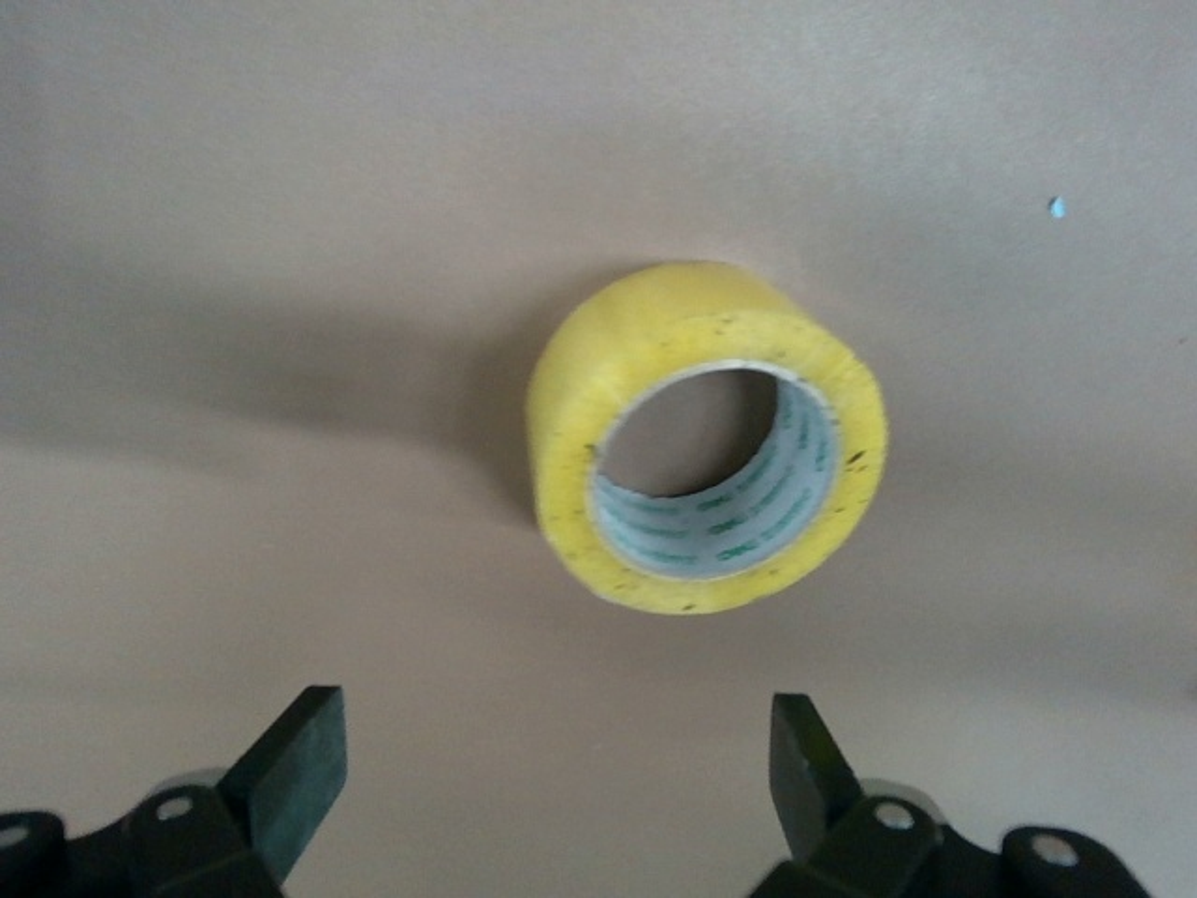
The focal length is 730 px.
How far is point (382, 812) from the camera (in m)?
0.348
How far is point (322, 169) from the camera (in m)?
0.204
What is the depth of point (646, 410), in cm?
26.1
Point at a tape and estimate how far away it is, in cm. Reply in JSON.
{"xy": [721, 547], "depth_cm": 25.9}
